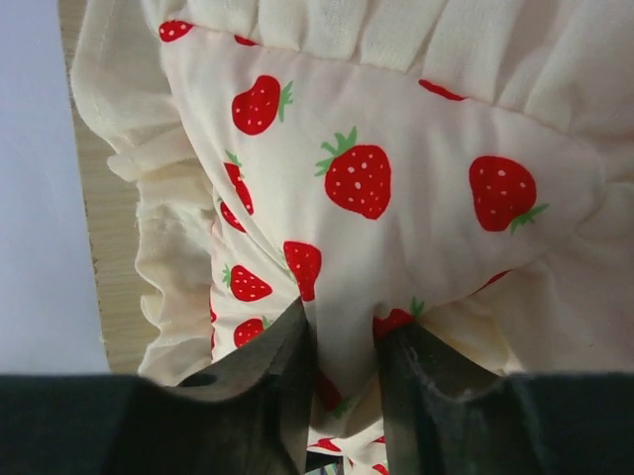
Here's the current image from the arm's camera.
1. what depth is pixel (x=448, y=55) at
In inches, please.
Estimated at 4.0 inches.
2. Please report the distance between the lens and the small ruffled pillow at (x=371, y=198). In inches, please.
The small ruffled pillow at (x=371, y=198) sits about 4.0 inches away.
3. Could you work out the distance between pixel (x=492, y=108) and the small ruffled pillow at (x=371, y=198)? In inches, please.
It's about 1.4 inches.
4. how far away is pixel (x=519, y=246) from the camera in this shot
In inches, please.
It's roughly 4.1 inches from the lens.
5. Which of these is closer to the viewer: pixel (x=265, y=396) or pixel (x=368, y=236)?
pixel (x=265, y=396)
